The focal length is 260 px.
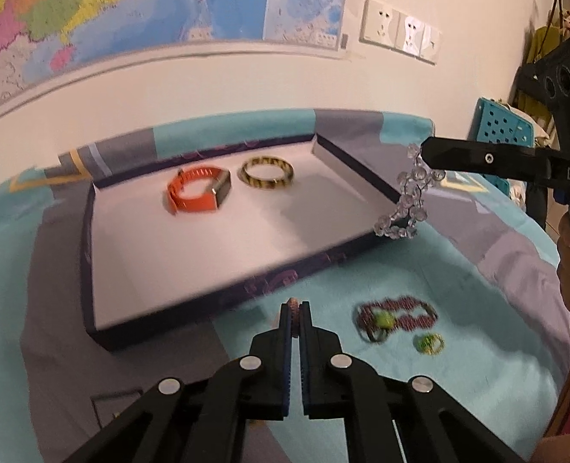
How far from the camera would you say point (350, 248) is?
0.680 ft

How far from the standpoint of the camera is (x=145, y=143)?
30.0 cm

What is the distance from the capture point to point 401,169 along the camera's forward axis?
369 millimetres

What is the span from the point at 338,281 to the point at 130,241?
0.612 ft

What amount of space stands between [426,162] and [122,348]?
225 mm

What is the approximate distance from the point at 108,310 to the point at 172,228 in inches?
3.82

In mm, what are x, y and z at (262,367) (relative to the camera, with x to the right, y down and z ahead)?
(-7, 43, 75)

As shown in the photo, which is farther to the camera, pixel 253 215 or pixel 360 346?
pixel 253 215

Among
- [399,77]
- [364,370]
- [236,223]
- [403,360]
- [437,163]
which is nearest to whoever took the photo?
[364,370]

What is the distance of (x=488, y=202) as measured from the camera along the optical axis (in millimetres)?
342

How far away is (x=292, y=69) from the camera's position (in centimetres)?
35.3

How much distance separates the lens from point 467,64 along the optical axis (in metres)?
0.49

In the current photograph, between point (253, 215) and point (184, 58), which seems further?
point (184, 58)

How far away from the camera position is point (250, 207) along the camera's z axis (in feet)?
0.85

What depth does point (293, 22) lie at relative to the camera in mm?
299

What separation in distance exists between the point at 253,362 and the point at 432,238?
0.25 metres

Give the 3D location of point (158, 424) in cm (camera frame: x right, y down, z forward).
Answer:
(-3.3, 4.8, 4.7)

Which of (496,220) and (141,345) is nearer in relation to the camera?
(141,345)

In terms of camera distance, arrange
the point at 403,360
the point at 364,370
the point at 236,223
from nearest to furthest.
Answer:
1. the point at 364,370
2. the point at 403,360
3. the point at 236,223

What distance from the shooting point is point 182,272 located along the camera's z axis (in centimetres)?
19.3

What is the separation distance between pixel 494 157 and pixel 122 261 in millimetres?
273

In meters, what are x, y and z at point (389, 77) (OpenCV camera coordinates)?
(0.208, -0.316, 0.437)

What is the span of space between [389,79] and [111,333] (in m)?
0.58
